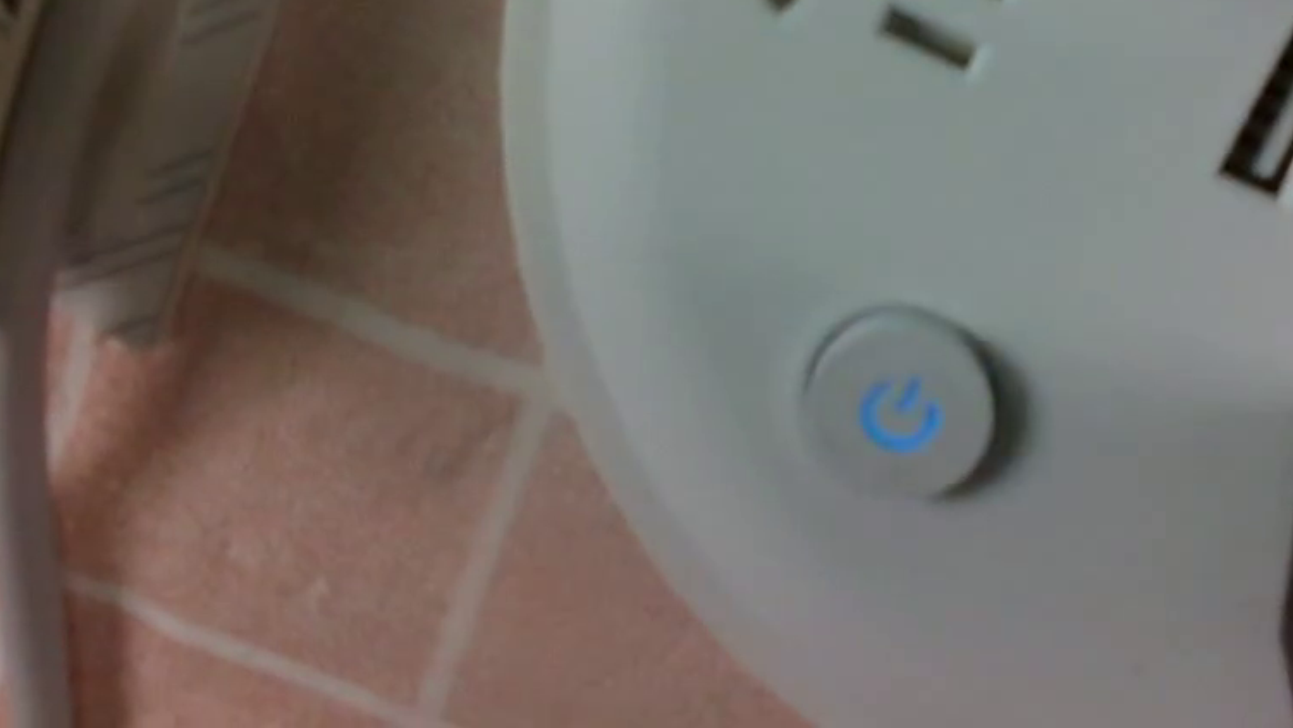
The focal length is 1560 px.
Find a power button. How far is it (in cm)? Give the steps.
Pixel: (896, 398)
Edge pixels: (803, 403), (994, 403)
Size in the image = 994 − 803 = 191 px
Real size ≈ 1.5 cm
Distance from the camera = focal length × real size / size in the image = 1560 × 1.5 / 191 = 12.3 cm
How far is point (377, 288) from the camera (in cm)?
16.0
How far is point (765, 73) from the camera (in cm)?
12.2
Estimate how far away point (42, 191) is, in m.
0.148
